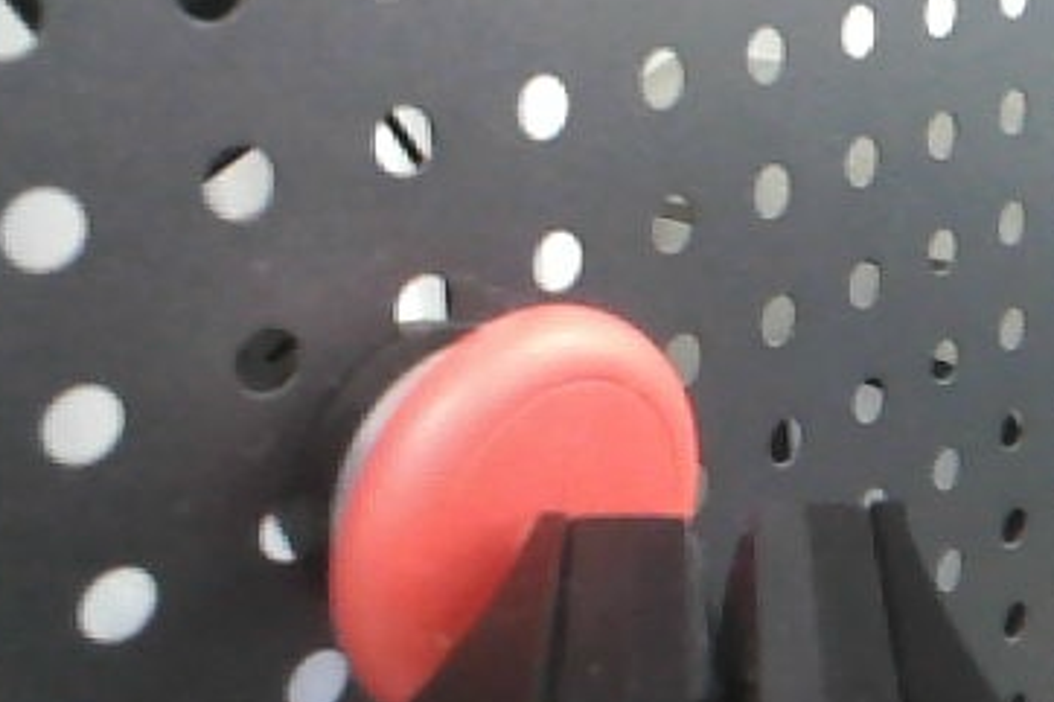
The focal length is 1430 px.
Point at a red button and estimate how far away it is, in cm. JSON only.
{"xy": [508, 479], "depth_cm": 12.4}
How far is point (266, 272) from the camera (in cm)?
12.8
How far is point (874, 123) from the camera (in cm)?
18.1
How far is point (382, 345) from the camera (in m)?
0.139
